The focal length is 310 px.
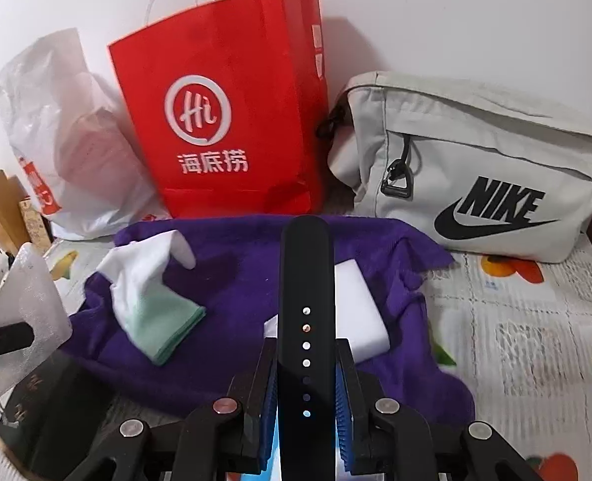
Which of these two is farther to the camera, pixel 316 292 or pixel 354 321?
pixel 354 321

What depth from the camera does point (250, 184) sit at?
34.8 centimetres

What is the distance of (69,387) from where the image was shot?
0.571 feet

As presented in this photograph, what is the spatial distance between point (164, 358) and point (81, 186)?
267 mm

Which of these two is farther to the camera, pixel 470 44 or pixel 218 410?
pixel 470 44

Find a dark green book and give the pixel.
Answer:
(46, 409)

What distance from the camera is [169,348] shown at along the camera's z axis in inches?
9.80

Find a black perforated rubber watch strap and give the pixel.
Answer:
(304, 309)

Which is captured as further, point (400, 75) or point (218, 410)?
point (400, 75)

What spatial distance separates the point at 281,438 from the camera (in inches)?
3.61

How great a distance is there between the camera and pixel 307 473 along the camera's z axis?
0.278 ft

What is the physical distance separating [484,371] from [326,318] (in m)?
0.194

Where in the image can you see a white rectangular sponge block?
(362, 314)

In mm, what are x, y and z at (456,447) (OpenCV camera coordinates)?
(42, 53, 58)

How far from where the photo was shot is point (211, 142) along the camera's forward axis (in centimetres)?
32.6

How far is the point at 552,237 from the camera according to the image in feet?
0.819

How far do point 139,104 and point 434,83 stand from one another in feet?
1.079

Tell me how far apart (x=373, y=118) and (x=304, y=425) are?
0.276m

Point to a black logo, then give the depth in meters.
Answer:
[472,227], 0.274 meters

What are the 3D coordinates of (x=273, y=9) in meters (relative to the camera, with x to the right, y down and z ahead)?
(-0.022, -0.211, 0.219)

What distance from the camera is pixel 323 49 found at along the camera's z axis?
342mm
